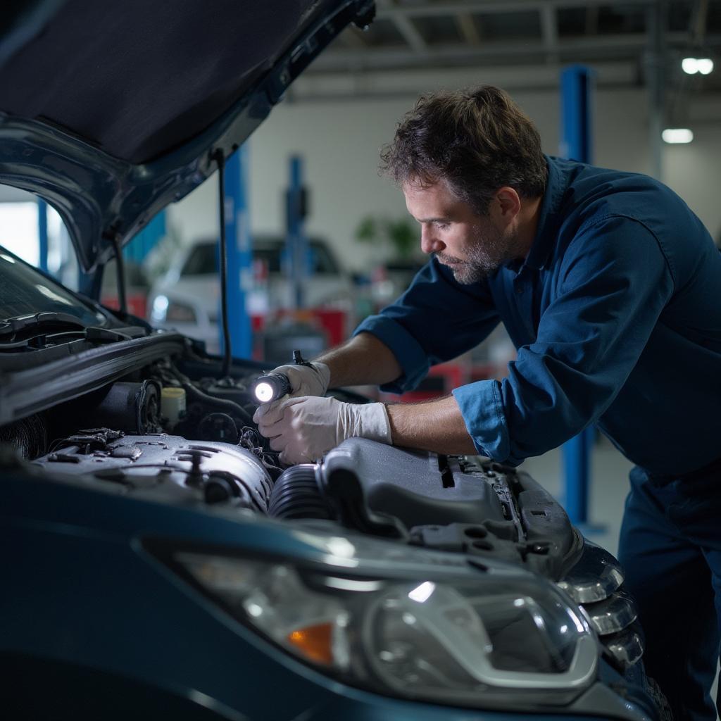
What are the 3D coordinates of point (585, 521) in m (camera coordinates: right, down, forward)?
(1.15, 0.82, 4.09)

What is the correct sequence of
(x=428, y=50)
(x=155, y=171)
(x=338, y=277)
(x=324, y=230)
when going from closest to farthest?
1. (x=155, y=171)
2. (x=338, y=277)
3. (x=428, y=50)
4. (x=324, y=230)

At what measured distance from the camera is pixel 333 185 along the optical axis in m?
15.1

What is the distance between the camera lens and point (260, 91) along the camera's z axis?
2084mm

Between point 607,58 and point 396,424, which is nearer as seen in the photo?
point 396,424

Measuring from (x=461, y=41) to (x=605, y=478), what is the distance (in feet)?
31.6

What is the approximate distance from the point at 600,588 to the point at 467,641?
446 millimetres

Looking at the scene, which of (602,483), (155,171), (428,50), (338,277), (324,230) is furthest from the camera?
(324,230)

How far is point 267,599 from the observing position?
936 millimetres

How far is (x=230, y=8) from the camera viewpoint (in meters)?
1.66

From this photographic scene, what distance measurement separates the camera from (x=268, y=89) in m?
2.09

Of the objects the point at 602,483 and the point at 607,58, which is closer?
the point at 602,483

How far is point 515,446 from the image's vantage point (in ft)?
4.82

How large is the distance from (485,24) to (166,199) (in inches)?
442

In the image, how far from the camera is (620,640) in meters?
1.29

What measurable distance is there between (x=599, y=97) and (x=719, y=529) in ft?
44.3

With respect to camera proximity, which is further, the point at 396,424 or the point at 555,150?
the point at 555,150

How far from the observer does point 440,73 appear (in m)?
14.1

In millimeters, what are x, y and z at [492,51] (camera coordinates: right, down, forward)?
(2071, -4855, 12586)

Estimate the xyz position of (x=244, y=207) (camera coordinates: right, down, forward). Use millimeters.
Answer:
(-803, -1062, 5562)

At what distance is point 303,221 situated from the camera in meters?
9.09

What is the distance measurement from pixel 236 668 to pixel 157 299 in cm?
627

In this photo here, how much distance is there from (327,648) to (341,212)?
47.8 ft
